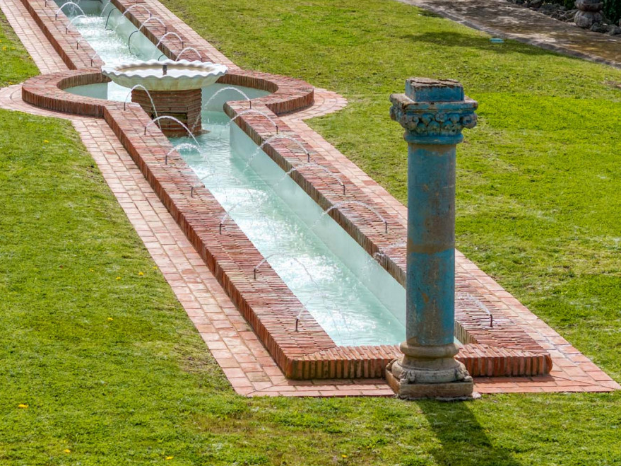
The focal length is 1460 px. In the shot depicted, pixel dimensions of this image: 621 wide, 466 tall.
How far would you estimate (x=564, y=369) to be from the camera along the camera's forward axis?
387 inches

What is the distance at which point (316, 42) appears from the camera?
73.5 feet

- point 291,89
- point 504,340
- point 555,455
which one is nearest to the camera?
point 555,455

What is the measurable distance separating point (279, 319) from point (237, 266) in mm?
1240

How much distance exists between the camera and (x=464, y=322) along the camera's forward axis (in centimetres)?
1037

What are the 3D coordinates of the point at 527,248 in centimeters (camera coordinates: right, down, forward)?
(182, 13, 1238)

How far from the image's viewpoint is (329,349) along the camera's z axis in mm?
9676

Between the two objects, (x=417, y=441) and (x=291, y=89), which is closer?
(x=417, y=441)

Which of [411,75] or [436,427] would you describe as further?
[411,75]

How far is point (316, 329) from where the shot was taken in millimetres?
10049

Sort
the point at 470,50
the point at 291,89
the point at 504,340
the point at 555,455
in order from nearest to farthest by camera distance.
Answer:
1. the point at 555,455
2. the point at 504,340
3. the point at 291,89
4. the point at 470,50

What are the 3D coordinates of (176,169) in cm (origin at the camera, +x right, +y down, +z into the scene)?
(-131, -62, 1420)

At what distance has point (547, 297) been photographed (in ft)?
36.9

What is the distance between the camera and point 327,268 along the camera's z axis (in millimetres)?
12530

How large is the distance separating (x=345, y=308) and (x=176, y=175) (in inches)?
120

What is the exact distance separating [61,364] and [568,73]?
43.0ft

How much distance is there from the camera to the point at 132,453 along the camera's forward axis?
7981 mm

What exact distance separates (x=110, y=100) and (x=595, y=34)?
10716mm

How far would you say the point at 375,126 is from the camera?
660 inches

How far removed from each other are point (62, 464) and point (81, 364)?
1.51m

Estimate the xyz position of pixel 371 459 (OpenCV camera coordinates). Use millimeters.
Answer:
(334, 1253, 8192)

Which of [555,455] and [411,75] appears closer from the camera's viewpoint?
[555,455]

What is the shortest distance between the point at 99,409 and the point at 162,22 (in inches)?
628
